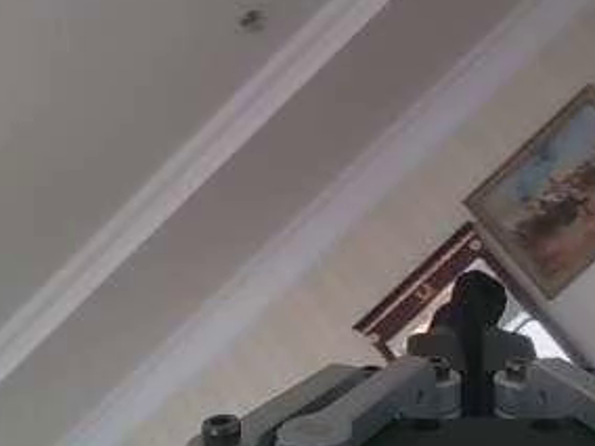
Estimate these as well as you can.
(1) How much distance separates the camera from pixel <191, 42>?
Solution: approx. 8.8 ft
(2) Out of pixel <11, 162> and pixel <300, 271>, which one is the farther away?
Solution: pixel <300, 271>
(3) Less than 20 ft from the camera: is that where pixel <585, 11> is? Yes or no?
Solution: yes
(4) Answer this for the image: pixel <371, 350> closer to the camera than pixel <271, 124>? Yes or no?
Solution: no
(5) How far is pixel <344, 57> from where the picture was taken?
Solution: approx. 10.0 ft
